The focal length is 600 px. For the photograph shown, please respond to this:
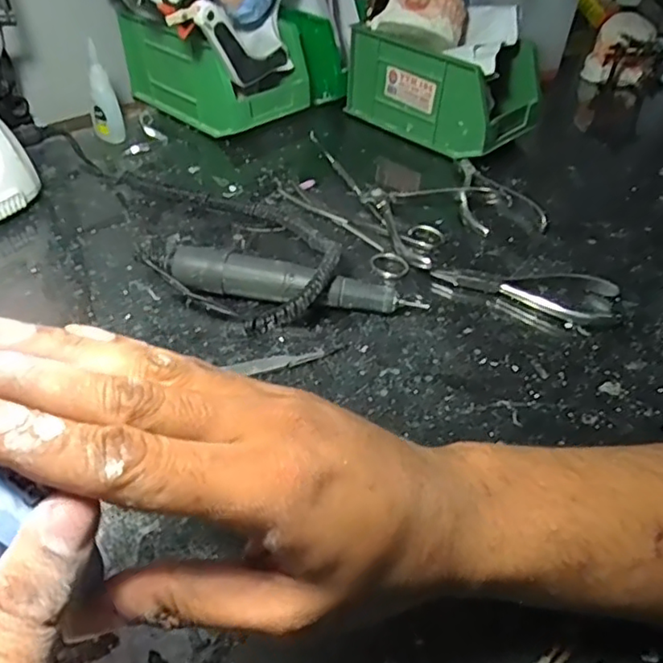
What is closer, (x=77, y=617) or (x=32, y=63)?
(x=77, y=617)

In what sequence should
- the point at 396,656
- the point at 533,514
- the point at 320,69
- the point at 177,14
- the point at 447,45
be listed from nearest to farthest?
the point at 533,514
the point at 396,656
the point at 177,14
the point at 447,45
the point at 320,69

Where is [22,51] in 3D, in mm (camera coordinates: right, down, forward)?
(-289, -261, 560)

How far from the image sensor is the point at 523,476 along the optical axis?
0.23 m

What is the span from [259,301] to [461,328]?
134 mm

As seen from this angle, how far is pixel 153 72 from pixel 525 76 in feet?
1.20

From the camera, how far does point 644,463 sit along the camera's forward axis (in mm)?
239

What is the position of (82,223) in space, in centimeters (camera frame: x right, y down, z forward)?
(-19.1, -8.3, 46.0)

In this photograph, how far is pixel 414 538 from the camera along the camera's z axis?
0.19m

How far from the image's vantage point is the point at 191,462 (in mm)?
164

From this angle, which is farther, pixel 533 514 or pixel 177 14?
pixel 177 14

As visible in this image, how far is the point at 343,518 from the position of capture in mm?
175

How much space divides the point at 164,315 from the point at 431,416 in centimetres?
18.1

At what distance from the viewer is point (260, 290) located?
1.262ft

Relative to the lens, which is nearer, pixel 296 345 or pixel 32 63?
pixel 296 345

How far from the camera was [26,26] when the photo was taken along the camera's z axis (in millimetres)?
553

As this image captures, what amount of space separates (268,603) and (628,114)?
30.53 inches

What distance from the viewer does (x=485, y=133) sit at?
21.01 inches

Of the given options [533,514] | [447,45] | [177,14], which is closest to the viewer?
[533,514]

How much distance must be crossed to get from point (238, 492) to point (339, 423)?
0.05 meters

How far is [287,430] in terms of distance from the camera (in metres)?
0.18

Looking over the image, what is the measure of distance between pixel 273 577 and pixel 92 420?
7.3cm

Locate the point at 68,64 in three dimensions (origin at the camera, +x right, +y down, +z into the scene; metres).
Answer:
(-0.258, -0.262, 0.590)
